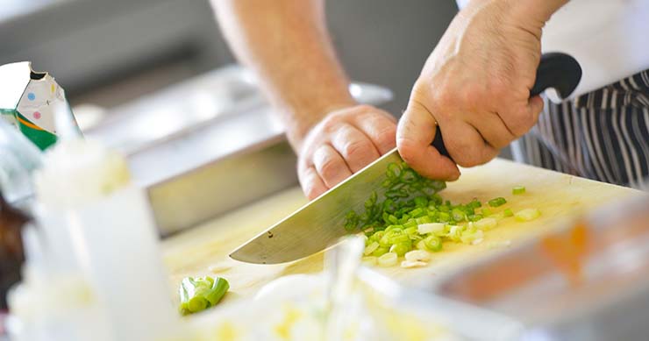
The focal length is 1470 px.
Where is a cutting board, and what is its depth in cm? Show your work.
Position in the image: (471, 187)
Endpoints: (166, 260), (643, 194)
Apparent size = √((643 - 166)² + (260 - 194)²) = 482 px
Real size ≈ 40.4 cm
Depth = focal length × real size / apparent size = 1470 × 40.4 / 482 = 123.2 cm
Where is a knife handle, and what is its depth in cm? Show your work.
Position in the image: (545, 78)
Endpoints: (435, 146), (577, 62)
Apparent size = √((577 - 435)² + (146 - 62)²) = 165 px
Real size ≈ 13.7 cm
Depth = focal length × real size / apparent size = 1470 × 13.7 / 165 = 122.1 cm
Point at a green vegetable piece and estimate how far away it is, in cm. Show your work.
Position in the image: (201, 293)
Endpoints: (181, 301), (228, 283)
Apparent size = √((228 - 181)² + (301 - 283)²) = 50 px
Real size ≈ 3.9 cm
Depth = focal length × real size / apparent size = 1470 × 3.9 / 50 = 114.7 cm
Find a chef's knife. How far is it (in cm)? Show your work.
Position in the image: (361, 185)
Endpoints: (246, 261), (574, 61)
Apparent size = √((574 - 246)² + (261 - 61)²) = 384 px
Real size ≈ 30.9 cm
Depth = focal length × real size / apparent size = 1470 × 30.9 / 384 = 118.3 cm
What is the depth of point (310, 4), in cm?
154.4
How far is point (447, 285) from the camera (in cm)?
87.5
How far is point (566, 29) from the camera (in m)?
1.33
